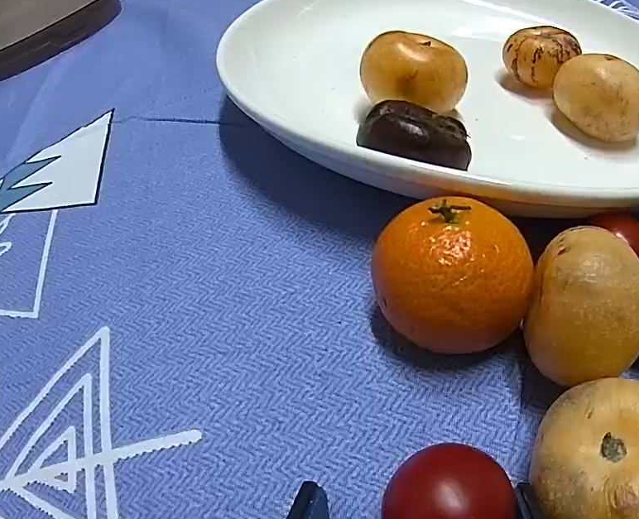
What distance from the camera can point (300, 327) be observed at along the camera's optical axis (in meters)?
0.16

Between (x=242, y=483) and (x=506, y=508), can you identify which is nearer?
(x=506, y=508)

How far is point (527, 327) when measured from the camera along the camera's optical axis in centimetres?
12.2

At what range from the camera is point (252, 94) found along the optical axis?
0.20m

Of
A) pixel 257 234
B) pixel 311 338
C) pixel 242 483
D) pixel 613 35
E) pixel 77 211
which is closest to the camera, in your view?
pixel 242 483

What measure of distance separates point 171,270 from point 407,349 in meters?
0.09

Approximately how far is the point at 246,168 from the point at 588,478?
0.581 feet

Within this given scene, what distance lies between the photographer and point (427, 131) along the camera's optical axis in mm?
164

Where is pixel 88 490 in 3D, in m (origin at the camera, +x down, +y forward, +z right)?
(0.062, 0.127, -0.071)

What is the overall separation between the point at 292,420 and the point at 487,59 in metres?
0.23

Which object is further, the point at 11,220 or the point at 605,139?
the point at 11,220

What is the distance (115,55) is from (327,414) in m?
0.33

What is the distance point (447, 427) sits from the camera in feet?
0.42

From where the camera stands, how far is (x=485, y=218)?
0.431ft

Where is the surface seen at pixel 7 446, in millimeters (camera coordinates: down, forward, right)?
(54, 140, -108)

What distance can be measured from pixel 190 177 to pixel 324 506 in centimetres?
15.4

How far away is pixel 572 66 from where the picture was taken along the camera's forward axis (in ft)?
0.64

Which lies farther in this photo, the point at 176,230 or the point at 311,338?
the point at 176,230

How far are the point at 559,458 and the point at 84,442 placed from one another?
0.442ft

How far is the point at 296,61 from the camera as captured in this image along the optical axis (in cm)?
26.1

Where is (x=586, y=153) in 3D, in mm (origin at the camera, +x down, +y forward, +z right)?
(-52, 200, 113)

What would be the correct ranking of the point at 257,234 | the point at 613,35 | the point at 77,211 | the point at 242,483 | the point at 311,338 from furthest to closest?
1. the point at 613,35
2. the point at 77,211
3. the point at 257,234
4. the point at 311,338
5. the point at 242,483

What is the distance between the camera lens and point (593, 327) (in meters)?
0.11
